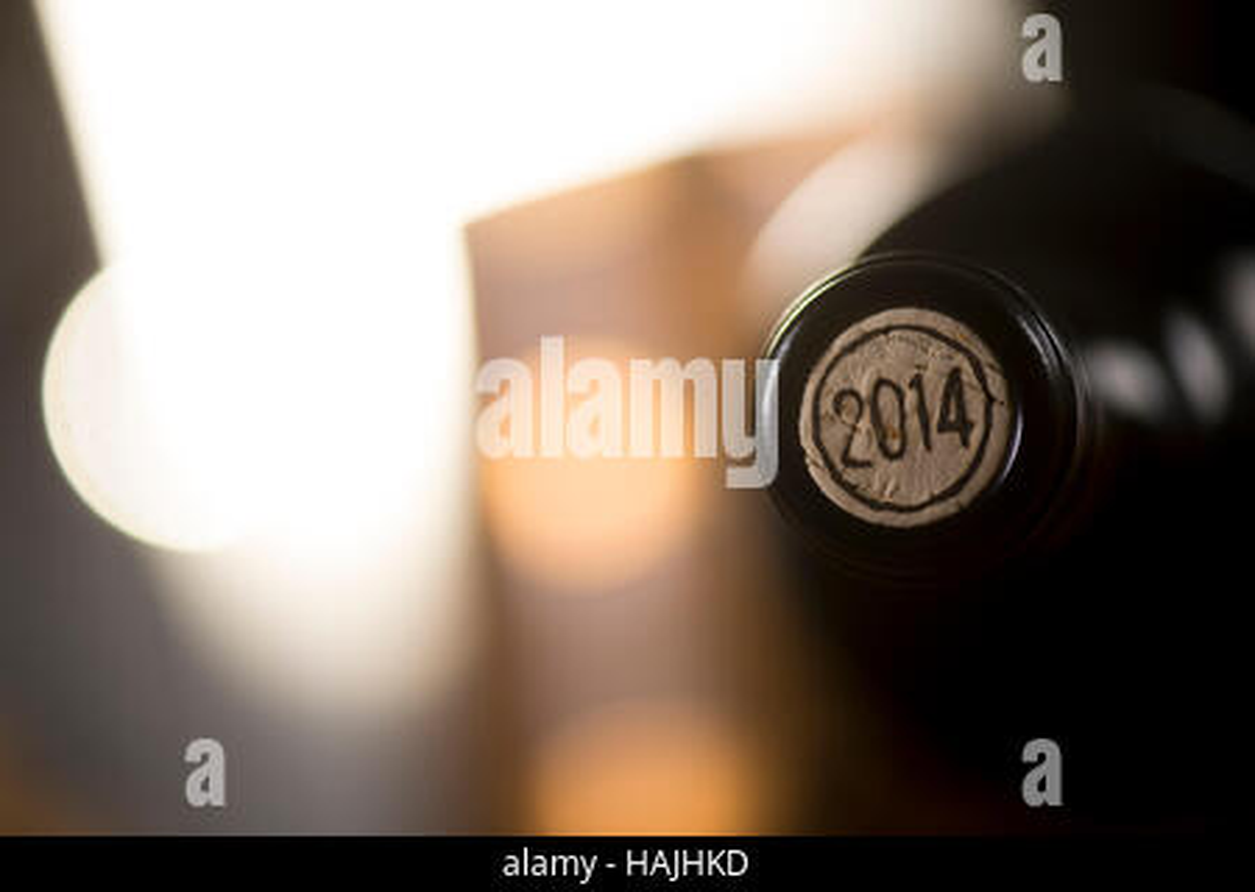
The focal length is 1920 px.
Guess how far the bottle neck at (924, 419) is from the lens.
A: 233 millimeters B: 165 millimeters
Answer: B
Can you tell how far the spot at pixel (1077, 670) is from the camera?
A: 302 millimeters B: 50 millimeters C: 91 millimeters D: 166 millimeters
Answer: D
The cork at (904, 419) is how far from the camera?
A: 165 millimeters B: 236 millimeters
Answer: A
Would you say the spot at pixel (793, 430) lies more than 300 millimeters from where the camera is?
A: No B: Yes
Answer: A
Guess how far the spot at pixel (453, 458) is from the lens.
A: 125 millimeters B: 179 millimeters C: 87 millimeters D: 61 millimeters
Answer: B
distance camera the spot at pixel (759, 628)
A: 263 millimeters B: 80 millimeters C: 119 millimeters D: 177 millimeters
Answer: D
